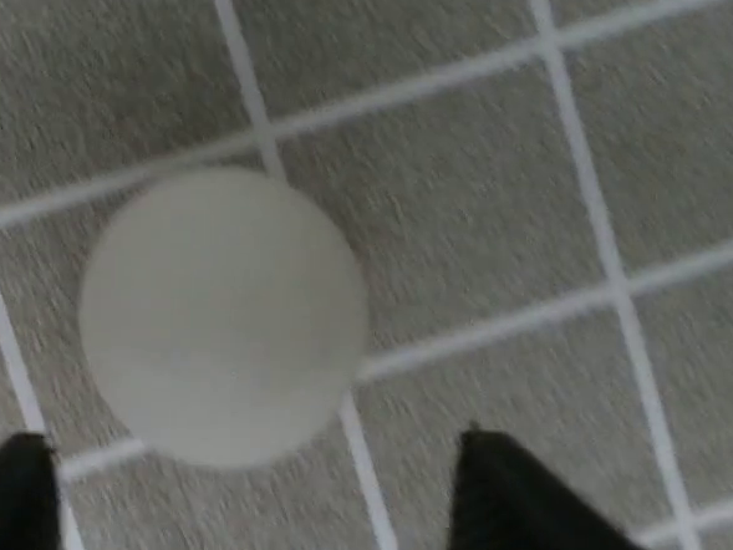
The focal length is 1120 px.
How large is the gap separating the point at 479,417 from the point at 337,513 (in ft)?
0.090

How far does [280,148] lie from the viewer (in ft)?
0.570

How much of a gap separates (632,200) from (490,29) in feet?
0.118

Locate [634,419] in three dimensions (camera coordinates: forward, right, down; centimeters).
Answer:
(19.0, 4.3, 2.3)

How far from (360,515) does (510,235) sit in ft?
0.167

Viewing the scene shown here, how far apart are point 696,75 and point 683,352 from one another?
0.045 m

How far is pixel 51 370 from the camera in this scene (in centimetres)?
17.0

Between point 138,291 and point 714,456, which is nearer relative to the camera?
point 138,291

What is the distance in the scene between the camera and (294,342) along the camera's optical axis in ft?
0.499

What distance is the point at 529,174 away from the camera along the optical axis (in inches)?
7.18

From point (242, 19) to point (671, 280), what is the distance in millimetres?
81

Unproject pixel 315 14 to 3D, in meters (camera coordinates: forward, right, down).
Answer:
(0.173, -0.008, -0.040)

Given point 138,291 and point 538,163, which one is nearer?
point 138,291

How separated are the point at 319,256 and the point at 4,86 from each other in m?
0.056

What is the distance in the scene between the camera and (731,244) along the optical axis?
0.190 m

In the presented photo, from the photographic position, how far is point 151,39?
16.8 cm

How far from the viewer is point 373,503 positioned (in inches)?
7.19

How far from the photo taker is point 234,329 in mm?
150

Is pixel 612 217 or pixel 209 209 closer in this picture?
pixel 209 209

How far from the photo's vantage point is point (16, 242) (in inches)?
6.58

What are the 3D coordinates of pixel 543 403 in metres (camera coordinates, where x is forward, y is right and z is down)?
(0.187, 0.028, 0.021)
